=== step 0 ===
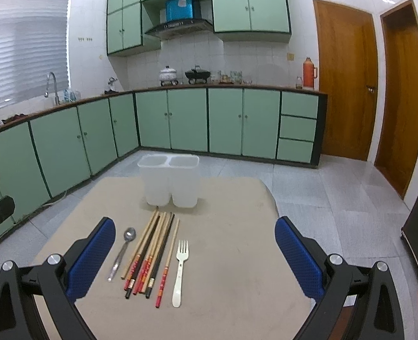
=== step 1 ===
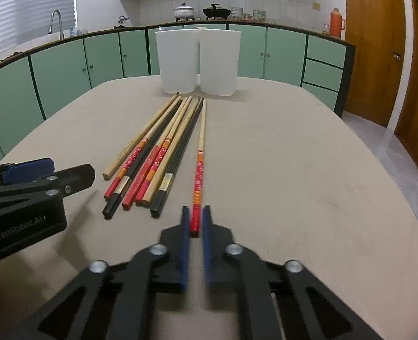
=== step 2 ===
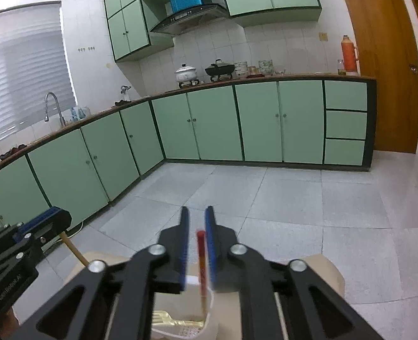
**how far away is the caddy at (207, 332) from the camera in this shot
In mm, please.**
Approximately 170 mm.

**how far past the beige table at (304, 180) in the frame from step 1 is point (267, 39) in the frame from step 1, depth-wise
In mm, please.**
Around 1203 mm, I think.

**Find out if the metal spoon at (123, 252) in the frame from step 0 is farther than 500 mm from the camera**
no

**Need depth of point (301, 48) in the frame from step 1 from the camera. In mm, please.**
Around 1295 mm.

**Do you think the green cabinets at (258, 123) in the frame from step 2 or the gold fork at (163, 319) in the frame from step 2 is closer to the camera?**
It looks like the gold fork is nearer.

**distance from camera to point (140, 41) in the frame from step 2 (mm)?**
I'd say 1679 mm.

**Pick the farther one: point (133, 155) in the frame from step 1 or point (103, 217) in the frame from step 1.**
Point (133, 155) in the frame from step 1.

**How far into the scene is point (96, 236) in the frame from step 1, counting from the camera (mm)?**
The depth is 112 mm.

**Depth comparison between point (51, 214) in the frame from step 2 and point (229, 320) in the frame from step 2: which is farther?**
That's point (229, 320) in the frame from step 2.

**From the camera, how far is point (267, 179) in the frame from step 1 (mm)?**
Maybe 165 mm.

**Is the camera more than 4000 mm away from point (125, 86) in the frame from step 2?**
no

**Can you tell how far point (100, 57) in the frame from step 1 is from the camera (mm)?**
The depth is 1279 mm.

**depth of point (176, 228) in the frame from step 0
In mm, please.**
Estimated at 432 mm.

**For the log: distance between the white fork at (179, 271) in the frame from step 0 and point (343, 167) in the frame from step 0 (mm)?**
Looks like 2258 mm.

